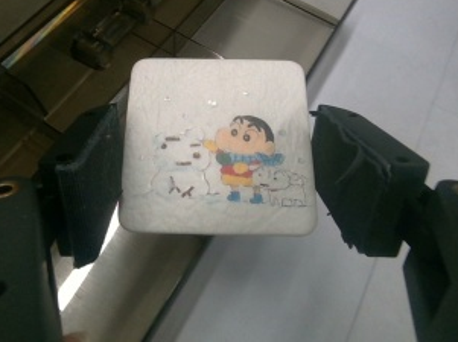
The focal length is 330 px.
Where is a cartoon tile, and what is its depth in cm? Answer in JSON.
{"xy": [218, 166], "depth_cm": 9.1}
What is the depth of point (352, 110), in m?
0.167
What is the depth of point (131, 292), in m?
0.127
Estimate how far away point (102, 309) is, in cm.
12.4
